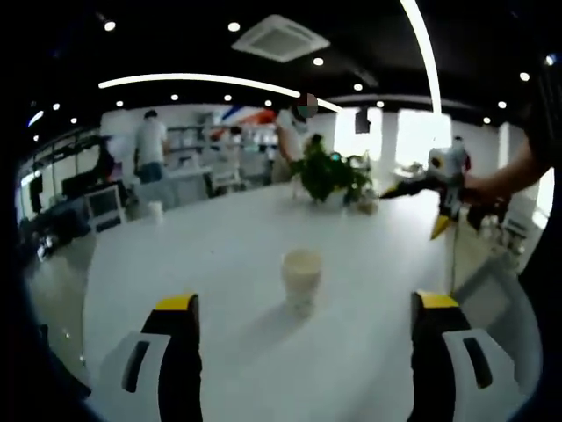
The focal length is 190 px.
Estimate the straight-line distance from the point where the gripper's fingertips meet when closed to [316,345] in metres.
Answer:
0.211

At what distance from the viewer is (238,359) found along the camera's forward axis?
0.218m

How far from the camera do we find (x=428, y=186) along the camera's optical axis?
31.6cm

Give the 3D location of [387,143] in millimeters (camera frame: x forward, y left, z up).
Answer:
(4614, -2455, 2033)

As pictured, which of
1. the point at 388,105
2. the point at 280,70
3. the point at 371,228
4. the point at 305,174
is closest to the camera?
the point at 371,228

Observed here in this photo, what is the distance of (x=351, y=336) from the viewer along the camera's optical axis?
0.270m

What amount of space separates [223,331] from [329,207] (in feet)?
2.407

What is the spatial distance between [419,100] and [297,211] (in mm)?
4777

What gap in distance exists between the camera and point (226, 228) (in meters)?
0.670

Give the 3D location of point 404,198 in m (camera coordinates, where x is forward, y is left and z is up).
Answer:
(1.200, -0.746, 0.127)

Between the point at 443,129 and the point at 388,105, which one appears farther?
the point at 388,105

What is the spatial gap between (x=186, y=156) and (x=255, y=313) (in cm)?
486.4

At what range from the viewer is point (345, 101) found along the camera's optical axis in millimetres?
4908

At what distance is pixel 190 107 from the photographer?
145.00 inches

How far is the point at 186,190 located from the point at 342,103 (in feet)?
18.399

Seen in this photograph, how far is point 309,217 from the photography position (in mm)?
796

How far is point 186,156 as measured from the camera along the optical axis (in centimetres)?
392.2

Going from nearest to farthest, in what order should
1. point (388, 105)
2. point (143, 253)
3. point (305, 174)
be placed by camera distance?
point (143, 253), point (305, 174), point (388, 105)

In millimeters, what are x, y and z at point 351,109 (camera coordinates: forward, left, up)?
(4942, -1562, 3260)

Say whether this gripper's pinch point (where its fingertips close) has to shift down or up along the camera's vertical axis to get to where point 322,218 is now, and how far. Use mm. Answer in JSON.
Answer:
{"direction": "up", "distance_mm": 39}

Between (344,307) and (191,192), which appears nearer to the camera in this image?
(344,307)

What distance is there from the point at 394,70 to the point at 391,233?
3.845 meters

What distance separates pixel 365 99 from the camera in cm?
436.4

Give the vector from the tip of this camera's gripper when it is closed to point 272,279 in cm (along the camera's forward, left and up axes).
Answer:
(29.6, 6.3, -9.8)

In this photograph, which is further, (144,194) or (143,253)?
(144,194)

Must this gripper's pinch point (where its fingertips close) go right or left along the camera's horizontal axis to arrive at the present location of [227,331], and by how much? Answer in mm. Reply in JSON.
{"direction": "left", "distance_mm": 126}

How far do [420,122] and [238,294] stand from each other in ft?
18.081
